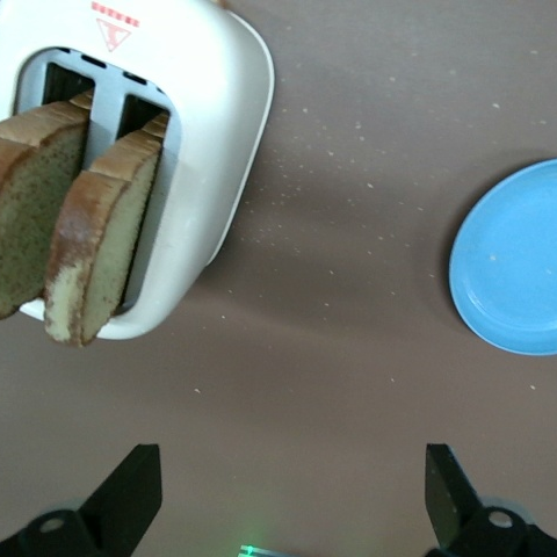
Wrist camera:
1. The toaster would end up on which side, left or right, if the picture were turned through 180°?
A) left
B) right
B
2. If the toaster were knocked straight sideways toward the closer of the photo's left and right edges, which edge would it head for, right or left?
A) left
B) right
A
